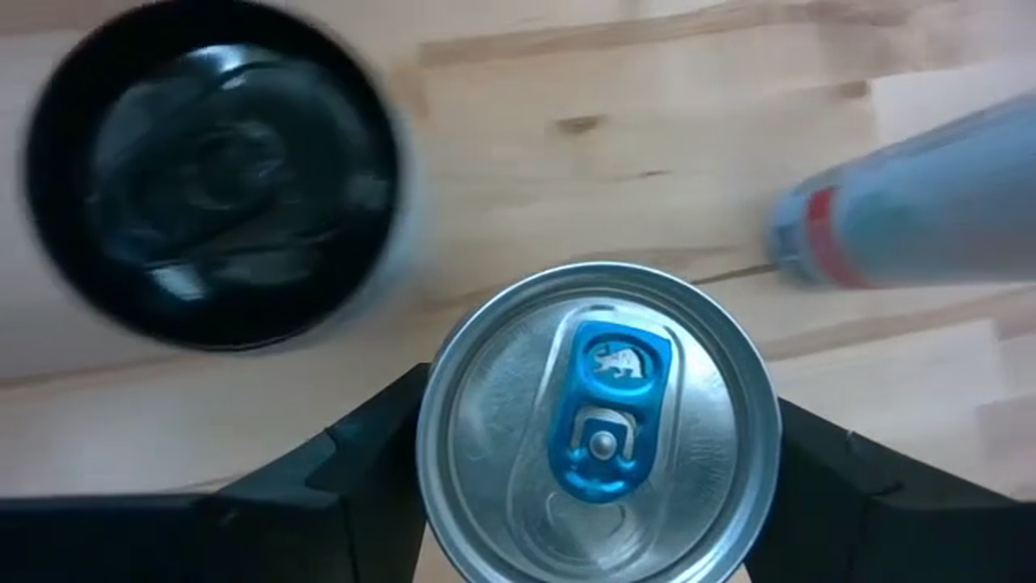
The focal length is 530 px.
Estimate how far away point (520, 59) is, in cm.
24.6
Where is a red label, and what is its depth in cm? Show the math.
Location: (829, 256)
Opposite edges: (814, 193), (846, 285)
Apparent span = sqrt((846 - 814)**2 + (285 - 193)**2) = 97 px
Real span ~ 4.1 cm
Depth = focal length * real span / apparent span = 530 * 4.1 / 97 = 22.4 cm
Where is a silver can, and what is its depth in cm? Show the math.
Location: (599, 428)
Opposite edges: (420, 422), (779, 422)
Apparent span = 779 - 420 = 359 px
Real span ~ 5.3 cm
Depth = focal length * real span / apparent span = 530 * 5.3 / 359 = 7.8 cm
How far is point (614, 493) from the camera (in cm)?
7.0
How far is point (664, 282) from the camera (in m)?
0.08
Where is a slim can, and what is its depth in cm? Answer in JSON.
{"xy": [915, 217], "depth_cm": 17.0}
